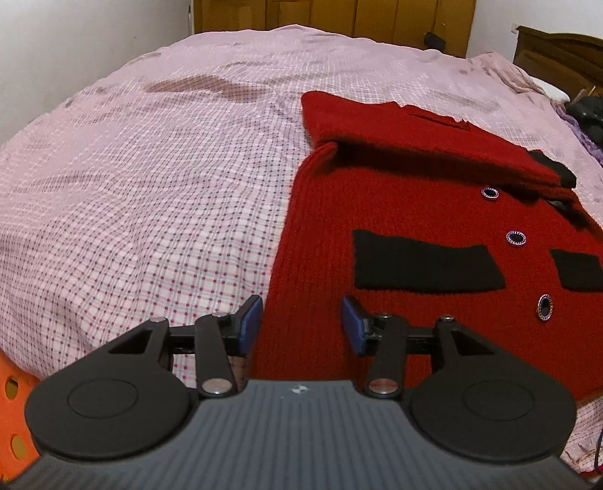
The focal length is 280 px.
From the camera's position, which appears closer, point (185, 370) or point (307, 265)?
point (185, 370)

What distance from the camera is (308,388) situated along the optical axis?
2.37 inches

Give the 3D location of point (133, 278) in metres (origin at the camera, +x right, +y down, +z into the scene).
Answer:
(-0.111, 0.028, 0.163)

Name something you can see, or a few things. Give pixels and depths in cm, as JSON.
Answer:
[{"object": "small red knit cardigan", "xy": [407, 196], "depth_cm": 24.0}, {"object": "pink checked sheet", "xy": [150, 188], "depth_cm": 24.4}]

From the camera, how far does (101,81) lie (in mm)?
589

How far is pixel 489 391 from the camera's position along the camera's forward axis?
0.050m

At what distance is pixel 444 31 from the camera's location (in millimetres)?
1943

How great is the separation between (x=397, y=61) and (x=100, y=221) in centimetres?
92.0

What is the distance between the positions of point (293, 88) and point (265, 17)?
3.052 metres

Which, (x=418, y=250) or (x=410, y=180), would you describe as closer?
(x=418, y=250)

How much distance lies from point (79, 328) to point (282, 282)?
0.135 m

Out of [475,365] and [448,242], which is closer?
[475,365]

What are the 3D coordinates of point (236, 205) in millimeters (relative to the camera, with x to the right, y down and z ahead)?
(-50, -24, 214)

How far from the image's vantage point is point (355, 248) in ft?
0.605

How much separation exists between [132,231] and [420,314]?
0.218 meters

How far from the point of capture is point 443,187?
25.7cm

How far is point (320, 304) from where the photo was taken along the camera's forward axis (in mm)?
152

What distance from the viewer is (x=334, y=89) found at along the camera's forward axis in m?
0.446
